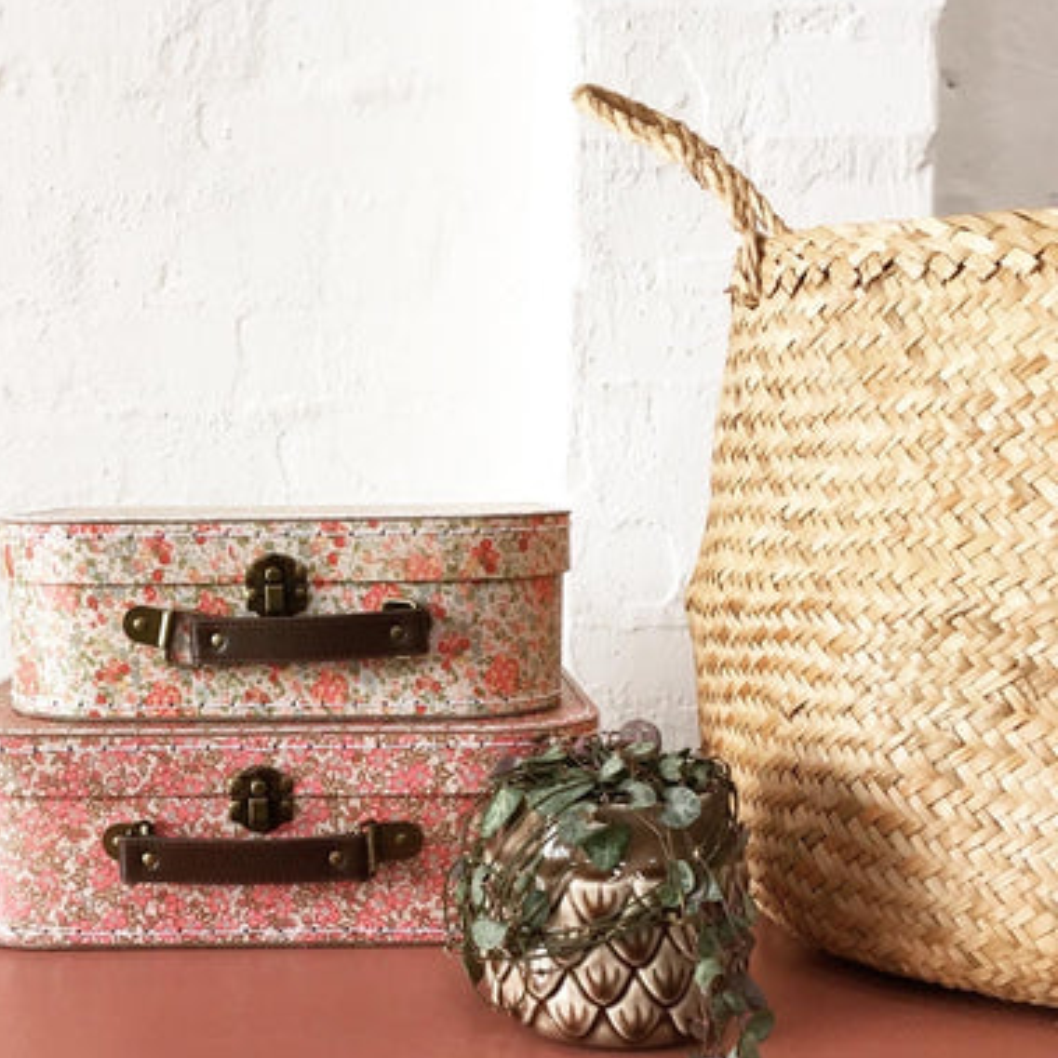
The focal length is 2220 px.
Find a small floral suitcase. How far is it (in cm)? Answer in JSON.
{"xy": [213, 822], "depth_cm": 99.4}
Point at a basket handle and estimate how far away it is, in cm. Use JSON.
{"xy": [699, 168], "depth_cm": 95.9}
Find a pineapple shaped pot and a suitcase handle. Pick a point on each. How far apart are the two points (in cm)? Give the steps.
Pineapple shaped pot: at (607, 891), depth: about 87.5 cm
Suitcase handle: at (258, 855), depth: about 98.4 cm
Difference in the image plane: about 14.4 cm
Depth difference = 98.4 - 87.5 = 10.9 cm
Straight-line distance = sqrt(difference in the image plane^2 + depth difference^2) = sqrt(14.4^2 + 10.9^2) = 18.1 cm
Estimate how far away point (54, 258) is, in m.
1.29
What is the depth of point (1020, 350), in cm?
85.4
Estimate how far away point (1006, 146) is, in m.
1.27
